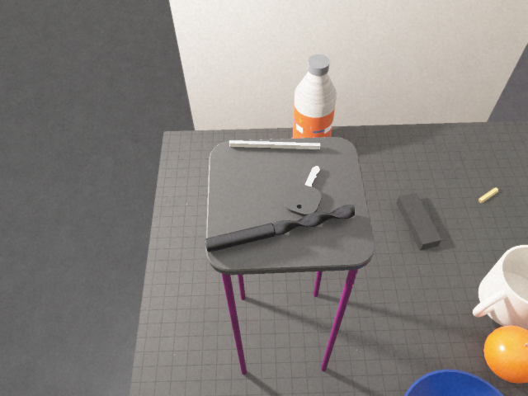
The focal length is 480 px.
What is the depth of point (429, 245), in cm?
69.7
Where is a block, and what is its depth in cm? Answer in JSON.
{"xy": [418, 221], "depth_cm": 71.1}
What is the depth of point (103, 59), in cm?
216.3
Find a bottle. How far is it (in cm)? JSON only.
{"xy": [314, 101], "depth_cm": 68.4}
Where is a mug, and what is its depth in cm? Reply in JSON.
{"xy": [502, 293], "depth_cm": 59.2}
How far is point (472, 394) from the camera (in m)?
0.58
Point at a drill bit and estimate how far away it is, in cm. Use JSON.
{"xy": [275, 228], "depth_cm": 35.5}
